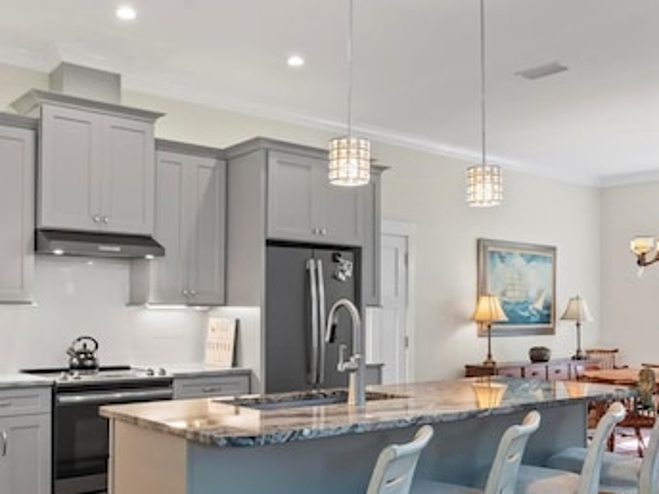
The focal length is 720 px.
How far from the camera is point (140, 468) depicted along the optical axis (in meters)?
2.59

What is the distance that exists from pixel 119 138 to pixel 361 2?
1789mm

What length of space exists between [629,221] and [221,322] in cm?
598

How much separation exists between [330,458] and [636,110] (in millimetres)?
4887

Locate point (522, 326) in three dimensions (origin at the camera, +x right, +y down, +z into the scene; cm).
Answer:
(219, 92, 824)

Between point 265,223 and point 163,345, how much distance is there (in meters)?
1.21

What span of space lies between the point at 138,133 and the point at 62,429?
6.59ft

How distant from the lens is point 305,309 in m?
5.22

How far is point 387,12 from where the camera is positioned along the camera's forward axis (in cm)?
436

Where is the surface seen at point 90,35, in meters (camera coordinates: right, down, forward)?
(-1.52, -1.34, 4.66)

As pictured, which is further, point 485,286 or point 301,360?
point 485,286

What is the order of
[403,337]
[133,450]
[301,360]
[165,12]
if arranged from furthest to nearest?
[403,337], [301,360], [165,12], [133,450]

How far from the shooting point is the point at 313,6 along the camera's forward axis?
14.0 ft

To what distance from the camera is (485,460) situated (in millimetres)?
3315

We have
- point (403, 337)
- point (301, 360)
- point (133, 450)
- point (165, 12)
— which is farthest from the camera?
point (403, 337)

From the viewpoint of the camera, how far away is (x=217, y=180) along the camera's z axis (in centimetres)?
539

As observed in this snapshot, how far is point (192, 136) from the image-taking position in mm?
5624

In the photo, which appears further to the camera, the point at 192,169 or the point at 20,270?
the point at 192,169

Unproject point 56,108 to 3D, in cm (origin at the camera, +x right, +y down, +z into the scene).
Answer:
(-171, -86, 453)

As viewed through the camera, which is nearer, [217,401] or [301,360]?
[217,401]

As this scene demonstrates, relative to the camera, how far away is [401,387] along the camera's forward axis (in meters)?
3.61

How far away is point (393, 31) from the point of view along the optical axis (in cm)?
465

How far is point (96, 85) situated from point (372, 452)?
3.32 metres
